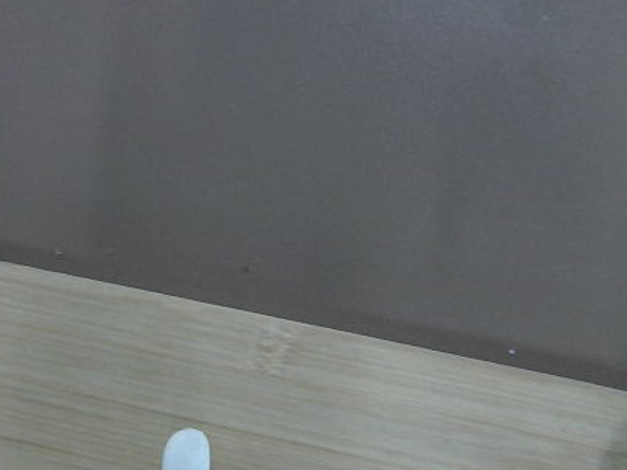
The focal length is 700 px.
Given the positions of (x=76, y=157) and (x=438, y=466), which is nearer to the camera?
(x=438, y=466)

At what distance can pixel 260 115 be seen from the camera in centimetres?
27.3

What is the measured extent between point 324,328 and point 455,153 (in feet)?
0.275

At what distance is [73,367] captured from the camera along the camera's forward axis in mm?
256

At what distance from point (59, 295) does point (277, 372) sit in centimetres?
8.7

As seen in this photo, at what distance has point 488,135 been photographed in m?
0.271

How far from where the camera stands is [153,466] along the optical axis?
0.254 metres

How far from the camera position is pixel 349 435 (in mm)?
254

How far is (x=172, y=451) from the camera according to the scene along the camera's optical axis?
249 mm

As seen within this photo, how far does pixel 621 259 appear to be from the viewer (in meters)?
0.269

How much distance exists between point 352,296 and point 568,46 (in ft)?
0.410

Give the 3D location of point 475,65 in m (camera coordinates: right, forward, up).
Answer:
(0.061, 0.272, 0.064)

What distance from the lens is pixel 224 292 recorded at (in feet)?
0.892

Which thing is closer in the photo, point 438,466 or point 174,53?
point 438,466

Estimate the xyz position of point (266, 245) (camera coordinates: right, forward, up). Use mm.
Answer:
(-18, 272, -4)

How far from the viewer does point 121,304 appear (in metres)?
0.257

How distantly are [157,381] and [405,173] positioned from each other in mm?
123

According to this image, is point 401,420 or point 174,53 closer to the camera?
point 401,420

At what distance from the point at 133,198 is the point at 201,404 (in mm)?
85

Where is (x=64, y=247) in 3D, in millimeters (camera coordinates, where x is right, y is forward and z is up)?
(-99, 273, -5)

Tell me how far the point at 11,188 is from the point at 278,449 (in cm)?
14.7
